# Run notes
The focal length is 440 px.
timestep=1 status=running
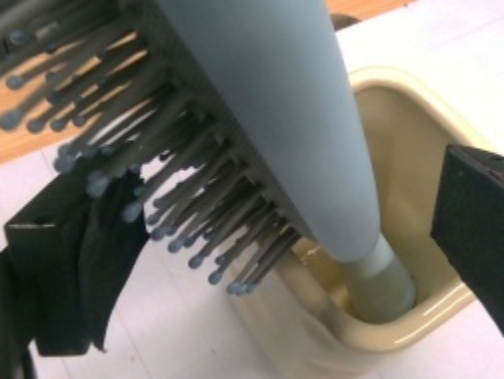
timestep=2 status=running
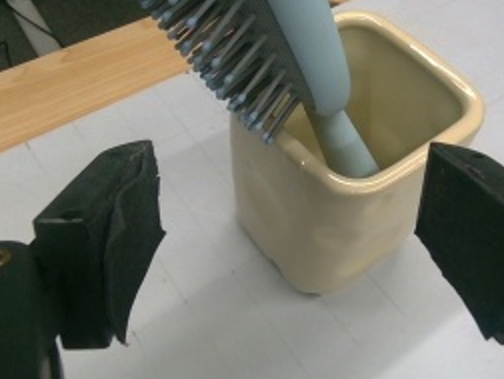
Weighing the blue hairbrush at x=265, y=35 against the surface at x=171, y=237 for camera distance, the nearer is the blue hairbrush at x=265, y=35.
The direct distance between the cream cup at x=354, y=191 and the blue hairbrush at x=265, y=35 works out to 0.058 metres.
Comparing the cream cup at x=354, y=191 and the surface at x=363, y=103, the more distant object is the surface at x=363, y=103.
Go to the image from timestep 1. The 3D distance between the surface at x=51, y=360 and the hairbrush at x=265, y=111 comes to 0.185 metres.
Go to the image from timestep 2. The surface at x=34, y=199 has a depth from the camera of 0.266 metres.
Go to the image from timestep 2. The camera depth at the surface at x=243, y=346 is 0.219 metres.
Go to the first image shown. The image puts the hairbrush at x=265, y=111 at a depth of 0.069 metres.
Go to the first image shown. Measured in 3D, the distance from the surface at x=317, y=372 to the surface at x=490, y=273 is 0.082 metres.
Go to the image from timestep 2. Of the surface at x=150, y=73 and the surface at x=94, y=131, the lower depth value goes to the surface at x=94, y=131.
